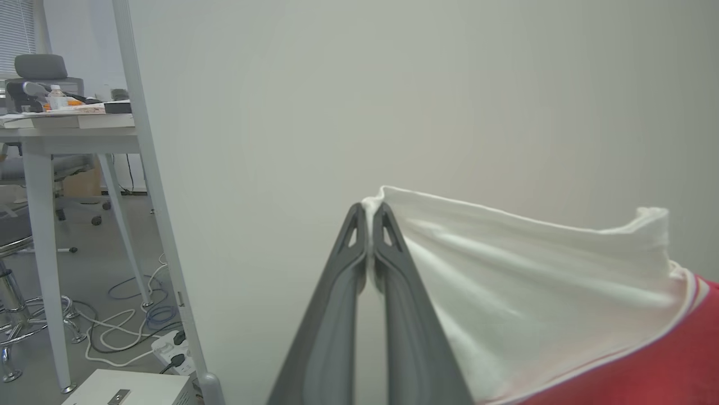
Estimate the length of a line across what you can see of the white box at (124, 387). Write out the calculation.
Actual span ≈ 26.7 cm
Edges: (78, 387), (192, 387)
Span in pixels = 192 - 78 = 114 px
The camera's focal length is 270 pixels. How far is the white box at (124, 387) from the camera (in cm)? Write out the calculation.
Distance = focal length · actual span / span in pixels = 270 · 26.7 / 114 = 63.2 cm
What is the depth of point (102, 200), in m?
2.209
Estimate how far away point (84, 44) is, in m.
2.084
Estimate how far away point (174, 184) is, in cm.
45.6
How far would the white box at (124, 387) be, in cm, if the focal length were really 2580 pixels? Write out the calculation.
Distance = focal length · actual span / span in pixels = 2580 · 26.7 / 114 = 604.3 cm
